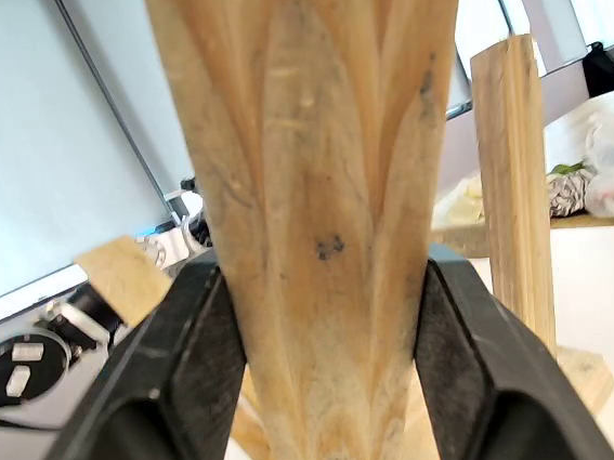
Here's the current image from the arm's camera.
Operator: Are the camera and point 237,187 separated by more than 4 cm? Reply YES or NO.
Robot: YES
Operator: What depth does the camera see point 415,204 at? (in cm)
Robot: 6.3 cm
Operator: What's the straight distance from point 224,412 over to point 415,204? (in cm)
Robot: 5.8 cm
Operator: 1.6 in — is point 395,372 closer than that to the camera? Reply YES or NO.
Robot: NO
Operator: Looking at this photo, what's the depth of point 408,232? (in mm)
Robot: 64 mm
